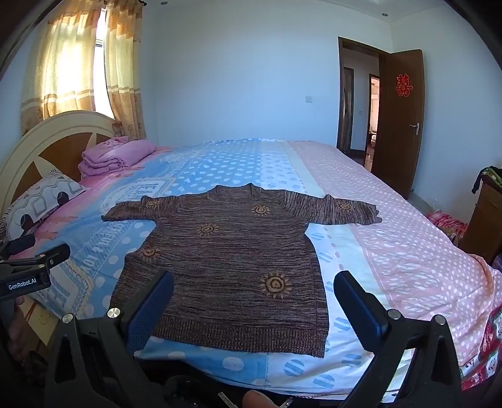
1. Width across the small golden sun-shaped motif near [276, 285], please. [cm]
approx. 5 centimeters
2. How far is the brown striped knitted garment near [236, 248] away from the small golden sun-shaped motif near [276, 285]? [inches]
approx. 5 inches
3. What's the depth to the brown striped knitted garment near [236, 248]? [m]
approx. 0.40 meters
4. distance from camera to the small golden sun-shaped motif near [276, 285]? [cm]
approx. 32 centimeters
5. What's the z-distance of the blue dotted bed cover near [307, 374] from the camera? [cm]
approx. 19 centimeters
